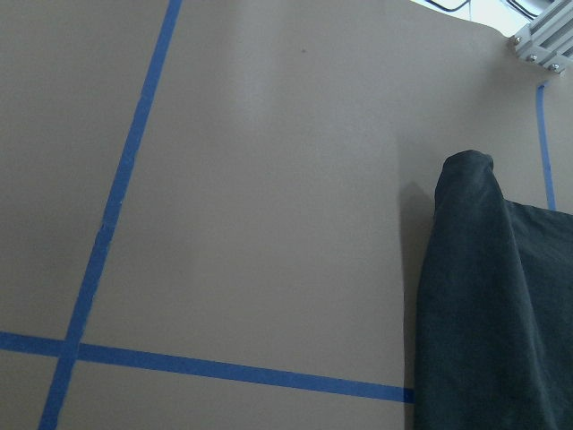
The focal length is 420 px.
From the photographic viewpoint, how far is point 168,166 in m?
0.311

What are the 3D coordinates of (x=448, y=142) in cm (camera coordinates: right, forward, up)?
(15.7, 40.5, 7.3)

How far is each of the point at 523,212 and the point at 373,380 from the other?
0.225 meters

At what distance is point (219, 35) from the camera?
0.364m

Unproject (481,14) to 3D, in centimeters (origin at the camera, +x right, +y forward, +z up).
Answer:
(31.2, 66.6, 32.5)

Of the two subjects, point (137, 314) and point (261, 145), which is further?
point (261, 145)

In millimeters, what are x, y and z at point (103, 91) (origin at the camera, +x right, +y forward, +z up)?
(-139, 315, 95)

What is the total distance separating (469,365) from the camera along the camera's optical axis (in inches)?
12.48

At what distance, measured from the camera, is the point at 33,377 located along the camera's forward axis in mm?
243

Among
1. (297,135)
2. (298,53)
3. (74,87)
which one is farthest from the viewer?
(298,53)

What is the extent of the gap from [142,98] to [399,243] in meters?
0.237

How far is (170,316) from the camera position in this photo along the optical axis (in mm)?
277

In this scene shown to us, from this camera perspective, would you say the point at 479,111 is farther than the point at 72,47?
Yes

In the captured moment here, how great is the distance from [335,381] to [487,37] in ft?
1.370

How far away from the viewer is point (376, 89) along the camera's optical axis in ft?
1.310

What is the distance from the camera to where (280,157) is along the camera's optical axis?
34.3 cm

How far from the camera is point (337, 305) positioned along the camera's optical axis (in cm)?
31.5

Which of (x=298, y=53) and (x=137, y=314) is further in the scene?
(x=298, y=53)

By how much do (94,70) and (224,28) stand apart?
118 millimetres

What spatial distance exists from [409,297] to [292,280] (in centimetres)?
9.9

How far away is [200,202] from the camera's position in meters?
0.310

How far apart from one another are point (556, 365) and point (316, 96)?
1.010ft

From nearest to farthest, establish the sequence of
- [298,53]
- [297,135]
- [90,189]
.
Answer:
[90,189], [297,135], [298,53]
